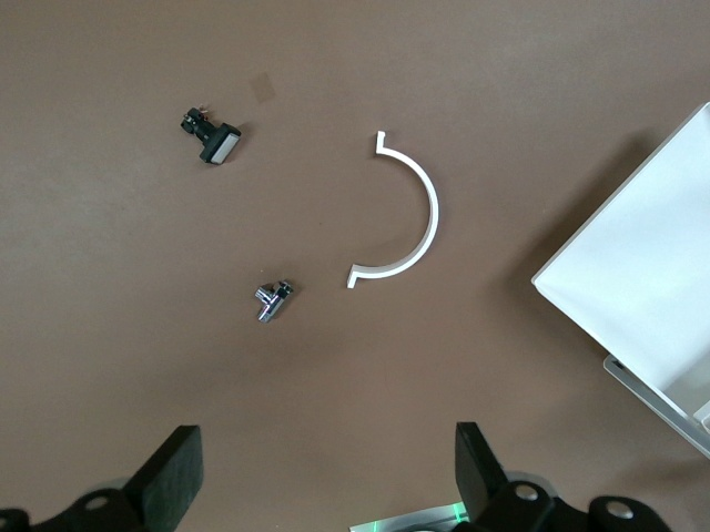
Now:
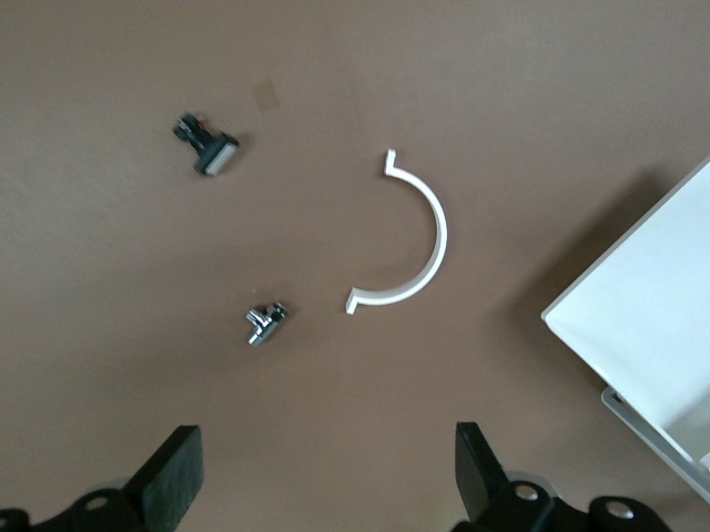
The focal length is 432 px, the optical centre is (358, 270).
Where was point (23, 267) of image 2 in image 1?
[56, 256]
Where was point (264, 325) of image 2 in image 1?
[271, 302]
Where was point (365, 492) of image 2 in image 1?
[376, 462]
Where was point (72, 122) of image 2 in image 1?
[93, 123]
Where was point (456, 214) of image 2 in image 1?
[447, 188]
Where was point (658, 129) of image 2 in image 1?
[643, 94]
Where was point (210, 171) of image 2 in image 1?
[215, 160]
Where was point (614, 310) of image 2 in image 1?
[603, 273]
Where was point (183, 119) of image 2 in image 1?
[189, 113]
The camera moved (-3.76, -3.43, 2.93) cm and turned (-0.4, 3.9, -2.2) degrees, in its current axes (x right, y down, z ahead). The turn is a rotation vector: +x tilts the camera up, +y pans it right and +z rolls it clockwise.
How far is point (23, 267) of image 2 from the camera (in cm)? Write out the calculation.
In image 1: (56, 256)
Lens distortion: small
Without the rotation = (56, 256) rotated by (0.4, -3.9, 2.2) degrees = (11, 239)
Disparity in y = 239 - 267 = -28 px
Pixels from centre = 239 - 270 = -31 px
Depth = (focal length * move down - pixels from centre * move ahead) / disparity = (432 * (-3.43) - (-31) * 2.93) / (-28) = (-1481.76 - (-90.83)) / (-28) = -1390.93 / (-28) = 49.7 cm
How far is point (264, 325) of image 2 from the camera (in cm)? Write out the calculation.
In image 1: (271, 302)
Lens distortion: small
Without the rotation = (271, 302) rotated by (0.4, -3.9, 2.2) degrees = (239, 295)
Disparity in y = 295 - 325 = -30 px
Pixels from centre = 295 - 270 = 25 px
Depth = (focal length * move down - pixels from centre * move ahead) / disparity = (432 * (-3.43) - 25 * 2.93) / (-30) = (-1481.76 - 73.25) / (-30) = -1555.01 / (-30) = 51.8 cm
